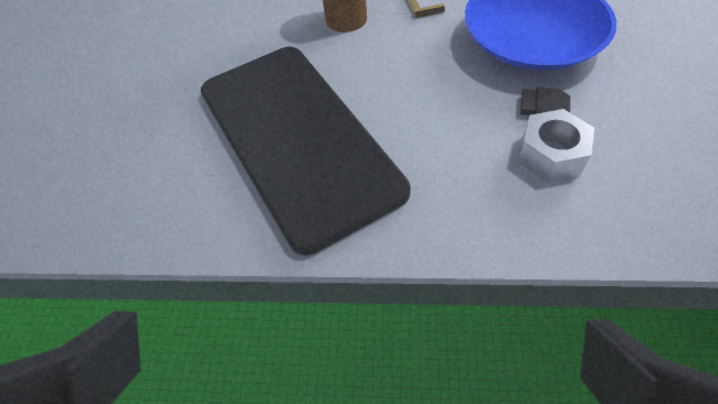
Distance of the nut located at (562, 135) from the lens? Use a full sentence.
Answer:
In camera coordinates, the nut located at (562, 135) has a depth of 25.0 cm.
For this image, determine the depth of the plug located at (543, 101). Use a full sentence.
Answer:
The estimated depth of the plug located at (543, 101) from the camera is 26.2 cm.
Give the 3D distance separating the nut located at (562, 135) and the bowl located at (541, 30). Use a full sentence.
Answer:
Going straight from the nut located at (562, 135) to the bowl located at (541, 30) covers 9.2 cm.
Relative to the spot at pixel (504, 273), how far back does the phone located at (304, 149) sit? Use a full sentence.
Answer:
The additional distance from the camera to the phone located at (304, 149), beyond the spot at pixel (504, 273), is 3.8 cm.
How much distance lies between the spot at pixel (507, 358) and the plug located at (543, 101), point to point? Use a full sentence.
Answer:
The real-world distance between the spot at pixel (507, 358) and the plug located at (543, 101) is approximately 70.3 cm.
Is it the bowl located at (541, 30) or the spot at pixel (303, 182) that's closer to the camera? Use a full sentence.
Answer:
In this photo, of the bowl located at (541, 30) and the spot at pixel (303, 182), the one closer to the camera is the spot at pixel (303, 182).
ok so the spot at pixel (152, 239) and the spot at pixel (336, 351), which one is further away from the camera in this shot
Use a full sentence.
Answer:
Ranking the spot at pixel (152, 239) and the spot at pixel (336, 351) by depth, the farther comes out as the spot at pixel (336, 351).
